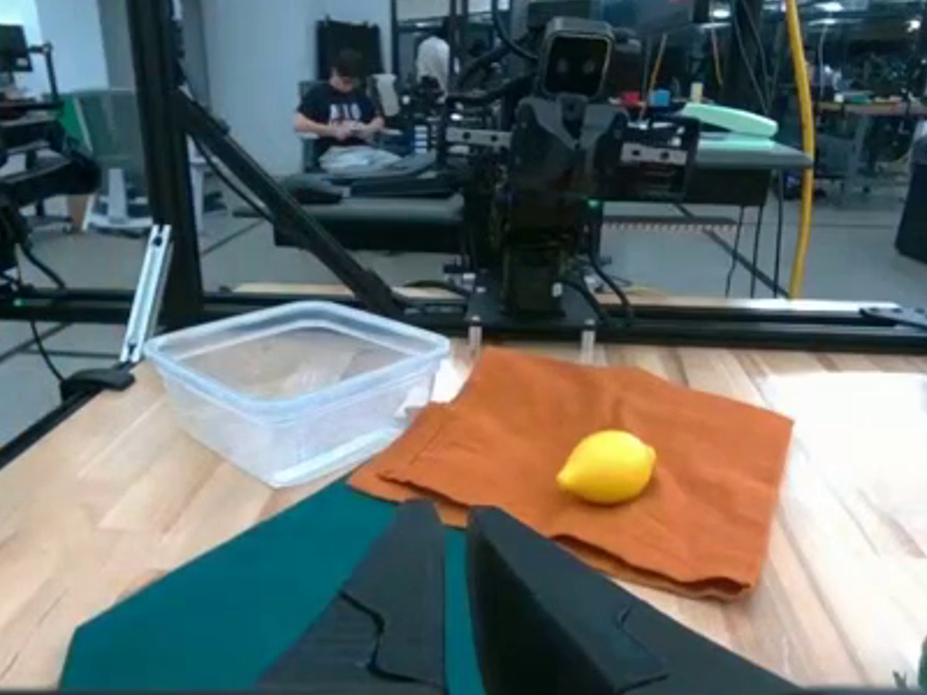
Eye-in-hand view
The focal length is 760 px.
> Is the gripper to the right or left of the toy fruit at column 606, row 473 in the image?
Left
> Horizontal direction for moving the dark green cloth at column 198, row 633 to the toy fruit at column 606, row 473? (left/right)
Right
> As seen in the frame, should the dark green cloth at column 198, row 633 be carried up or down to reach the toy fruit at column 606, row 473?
Up
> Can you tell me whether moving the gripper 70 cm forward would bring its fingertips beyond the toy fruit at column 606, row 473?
Yes
